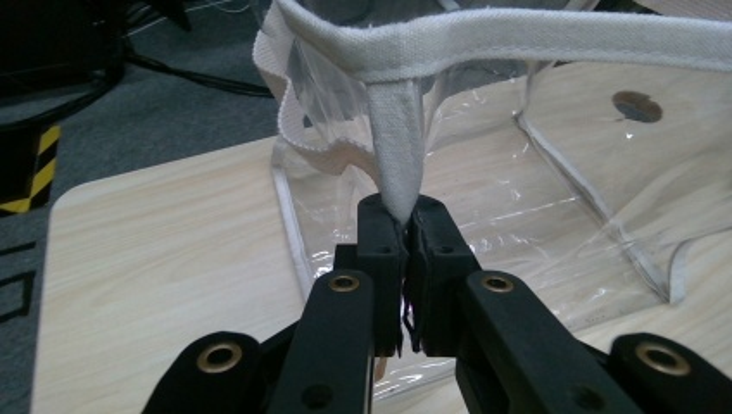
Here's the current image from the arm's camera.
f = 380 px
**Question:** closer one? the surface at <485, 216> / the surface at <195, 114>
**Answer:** surface at <485, 216>

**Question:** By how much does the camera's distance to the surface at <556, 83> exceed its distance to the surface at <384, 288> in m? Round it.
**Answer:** 0.33

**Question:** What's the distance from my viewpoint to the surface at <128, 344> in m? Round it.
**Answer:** 0.24

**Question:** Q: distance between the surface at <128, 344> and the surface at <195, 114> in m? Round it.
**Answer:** 1.18

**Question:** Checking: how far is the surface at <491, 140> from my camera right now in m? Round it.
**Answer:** 0.36

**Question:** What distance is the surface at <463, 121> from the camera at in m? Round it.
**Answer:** 0.37

